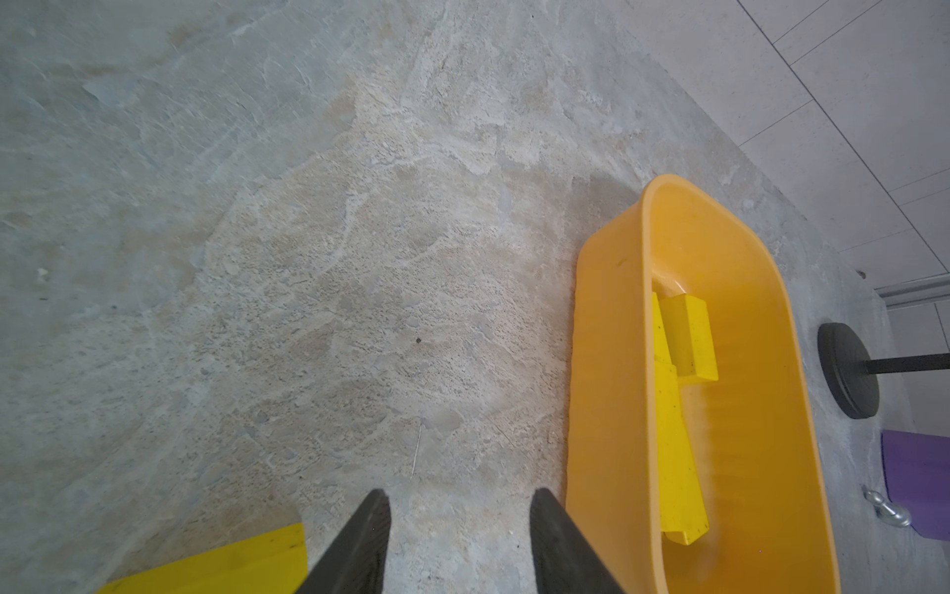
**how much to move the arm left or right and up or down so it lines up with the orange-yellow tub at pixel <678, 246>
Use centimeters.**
right 17 and up 1

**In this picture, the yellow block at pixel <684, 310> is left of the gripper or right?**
right

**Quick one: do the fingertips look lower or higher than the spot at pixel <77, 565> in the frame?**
higher

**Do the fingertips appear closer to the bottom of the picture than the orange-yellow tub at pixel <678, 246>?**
yes

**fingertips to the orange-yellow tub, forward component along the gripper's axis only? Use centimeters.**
19

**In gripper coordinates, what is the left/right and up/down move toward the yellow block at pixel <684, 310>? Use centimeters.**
right 16 and down 2

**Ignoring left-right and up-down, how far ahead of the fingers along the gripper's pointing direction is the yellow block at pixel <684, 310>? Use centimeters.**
15

